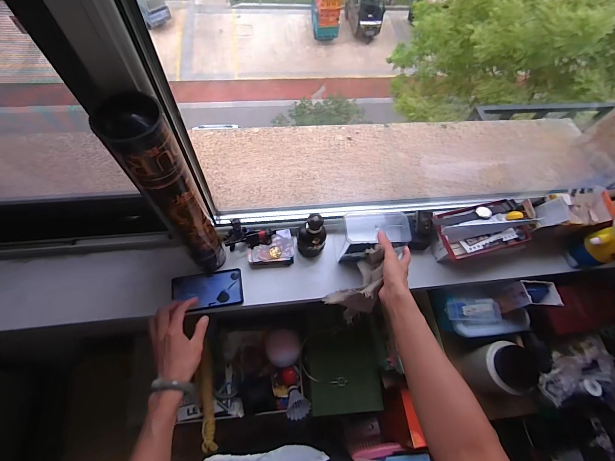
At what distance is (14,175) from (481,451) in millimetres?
1006

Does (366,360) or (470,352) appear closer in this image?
(470,352)

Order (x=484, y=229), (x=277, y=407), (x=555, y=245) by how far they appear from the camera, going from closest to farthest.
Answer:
1. (x=484, y=229)
2. (x=555, y=245)
3. (x=277, y=407)

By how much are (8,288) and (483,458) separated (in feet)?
2.64

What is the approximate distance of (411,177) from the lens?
778 millimetres

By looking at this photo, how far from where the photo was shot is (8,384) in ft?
4.27

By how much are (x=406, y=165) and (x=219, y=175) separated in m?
0.48

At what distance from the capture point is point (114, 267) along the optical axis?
67.3cm

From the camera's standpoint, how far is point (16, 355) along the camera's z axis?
132.8cm

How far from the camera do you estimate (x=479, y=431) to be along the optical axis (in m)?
0.38

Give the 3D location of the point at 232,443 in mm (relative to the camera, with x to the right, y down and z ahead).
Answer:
(-219, 626, 898)

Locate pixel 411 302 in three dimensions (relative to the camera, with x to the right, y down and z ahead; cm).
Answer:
(16.9, 11.6, 49.4)

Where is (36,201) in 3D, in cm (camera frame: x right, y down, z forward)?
(-58.7, -6.2, 66.1)

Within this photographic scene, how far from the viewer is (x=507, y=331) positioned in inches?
27.76

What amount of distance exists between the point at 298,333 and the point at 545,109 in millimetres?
1576

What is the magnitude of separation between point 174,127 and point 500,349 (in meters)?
0.76

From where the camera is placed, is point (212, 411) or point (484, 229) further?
point (212, 411)

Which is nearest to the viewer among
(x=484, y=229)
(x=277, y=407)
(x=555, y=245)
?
(x=484, y=229)

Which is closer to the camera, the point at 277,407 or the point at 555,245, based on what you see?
the point at 555,245

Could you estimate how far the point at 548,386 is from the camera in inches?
26.21

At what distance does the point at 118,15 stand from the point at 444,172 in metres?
0.74

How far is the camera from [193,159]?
47.6cm

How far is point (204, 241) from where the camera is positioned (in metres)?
0.53
